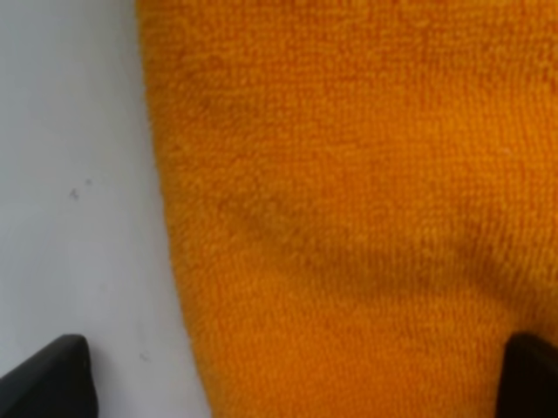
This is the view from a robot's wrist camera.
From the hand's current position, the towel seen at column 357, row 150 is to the right.
